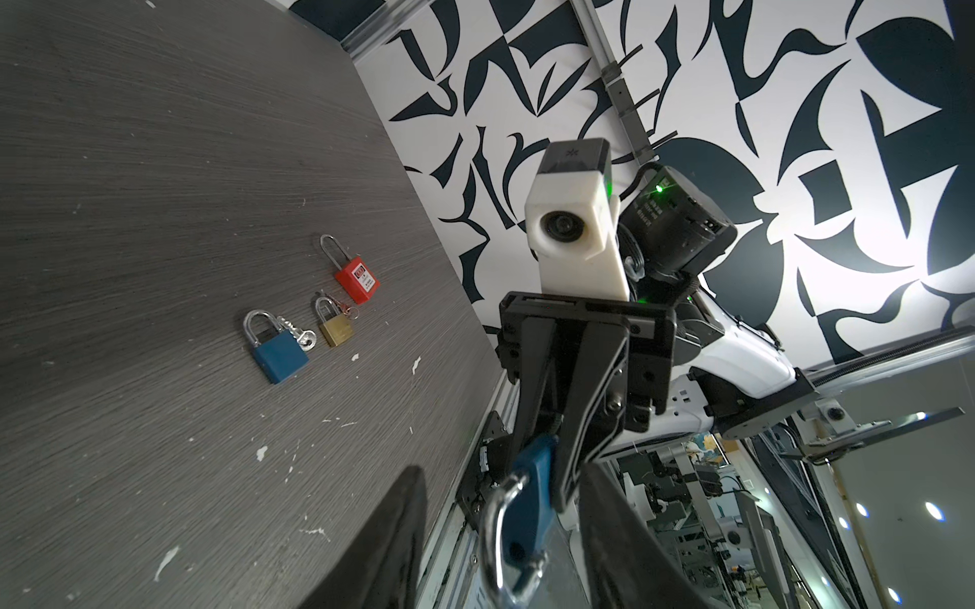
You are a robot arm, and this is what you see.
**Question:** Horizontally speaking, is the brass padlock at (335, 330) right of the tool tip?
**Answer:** nope

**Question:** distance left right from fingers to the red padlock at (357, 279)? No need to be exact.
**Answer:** 17 cm to the left

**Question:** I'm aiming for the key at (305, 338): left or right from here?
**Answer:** left

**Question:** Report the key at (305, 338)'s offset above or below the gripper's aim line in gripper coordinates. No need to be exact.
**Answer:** 11 cm down

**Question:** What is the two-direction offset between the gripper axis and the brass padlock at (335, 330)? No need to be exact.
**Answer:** 18 cm to the left / 12 cm down

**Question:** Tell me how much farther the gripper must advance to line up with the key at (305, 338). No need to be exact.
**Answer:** 23 cm

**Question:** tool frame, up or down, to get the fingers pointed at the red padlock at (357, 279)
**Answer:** down

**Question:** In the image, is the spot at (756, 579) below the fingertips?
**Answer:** yep

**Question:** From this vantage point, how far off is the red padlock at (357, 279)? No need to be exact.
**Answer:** 42 cm

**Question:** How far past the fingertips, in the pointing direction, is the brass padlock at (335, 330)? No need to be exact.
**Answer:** 26 cm

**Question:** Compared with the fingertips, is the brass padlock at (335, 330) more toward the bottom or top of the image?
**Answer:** top

